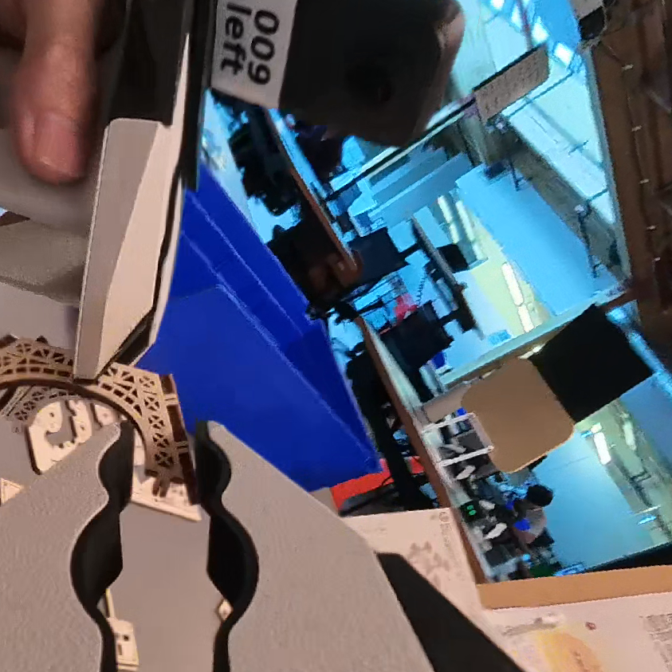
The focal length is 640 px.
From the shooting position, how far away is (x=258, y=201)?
14.605 feet

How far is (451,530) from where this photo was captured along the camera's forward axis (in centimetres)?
54.4

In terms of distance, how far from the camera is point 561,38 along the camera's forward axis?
5611 mm

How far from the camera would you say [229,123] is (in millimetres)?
4648

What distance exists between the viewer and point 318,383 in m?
0.691

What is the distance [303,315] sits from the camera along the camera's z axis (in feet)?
2.368
